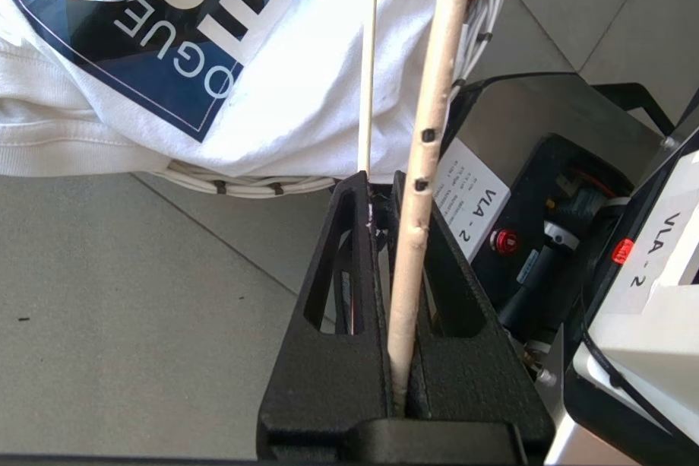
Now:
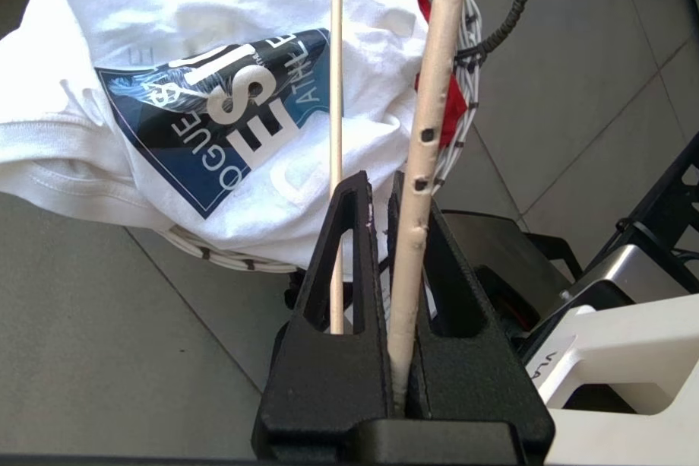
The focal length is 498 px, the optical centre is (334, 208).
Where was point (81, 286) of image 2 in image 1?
[119, 255]
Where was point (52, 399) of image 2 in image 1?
[124, 372]
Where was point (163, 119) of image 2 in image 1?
[100, 16]
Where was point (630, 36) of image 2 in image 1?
out of view
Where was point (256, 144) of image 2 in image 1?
[240, 30]
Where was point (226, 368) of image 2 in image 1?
[291, 305]
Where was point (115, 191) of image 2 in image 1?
[77, 133]
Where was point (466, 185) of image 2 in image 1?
[509, 44]
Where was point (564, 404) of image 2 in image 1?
[695, 275]
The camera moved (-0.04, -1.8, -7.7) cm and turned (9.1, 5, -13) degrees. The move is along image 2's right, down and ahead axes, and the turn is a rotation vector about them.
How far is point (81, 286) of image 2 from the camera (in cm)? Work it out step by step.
Same point in image 1: (119, 255)
Lens distortion: small
Corrected for the turn = (119, 255) rotated by (-9.1, -5, 13) degrees = (46, 281)
Parallax in x = 46 - 81 = -35 px
Pixels from centre = 46 - 334 = -288 px
Depth = (focal length · move right - pixels from centre · move ahead) / parallax = (498 · (-0.04) - (-288) · (-7.7)) / (-35) = (-19.92 - 2217.6) / (-35) = -2237.52 / (-35) = 63.9 cm
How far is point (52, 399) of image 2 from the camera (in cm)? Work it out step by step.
Same point in image 1: (124, 372)
Lens distortion: small
Corrected for the turn = (124, 372) rotated by (-9.1, -5, 13) degrees = (11, 411)
Parallax in x = 11 - 52 = -41 px
Pixels from centre = 11 - 334 = -323 px
Depth = (focal length · move right - pixels from centre · move ahead) / parallax = (498 · (-0.04) - (-323) · (-7.7)) / (-41) = (-19.92 - 2487.1) / (-41) = -2507.02 / (-41) = 61.1 cm
